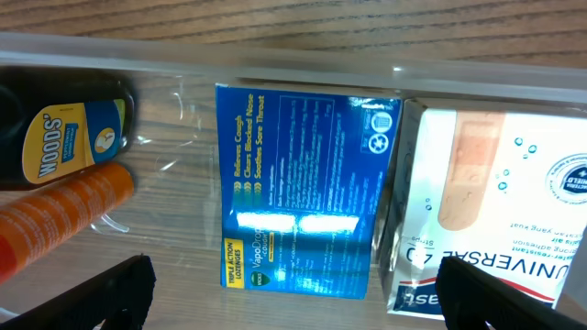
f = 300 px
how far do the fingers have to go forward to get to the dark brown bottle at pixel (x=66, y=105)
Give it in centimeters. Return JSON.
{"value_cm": 5.5}
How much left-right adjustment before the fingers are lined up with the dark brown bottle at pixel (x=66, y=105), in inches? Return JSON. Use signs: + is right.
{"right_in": -3.9}
